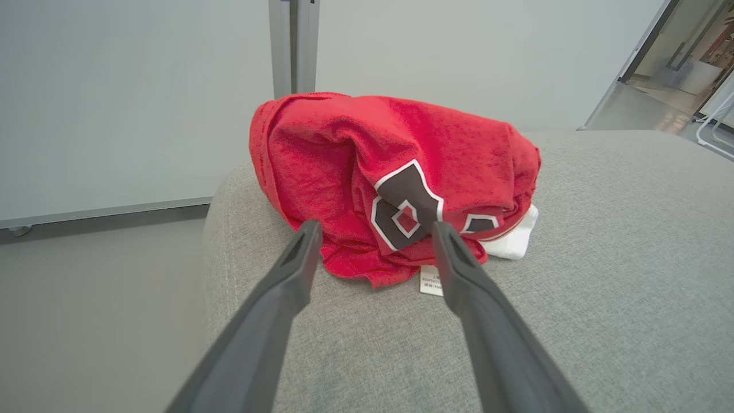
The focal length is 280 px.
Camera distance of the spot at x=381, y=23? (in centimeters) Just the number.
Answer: 49.9
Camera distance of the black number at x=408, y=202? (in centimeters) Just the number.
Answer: 15.0
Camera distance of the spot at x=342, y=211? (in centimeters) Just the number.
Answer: 18.8
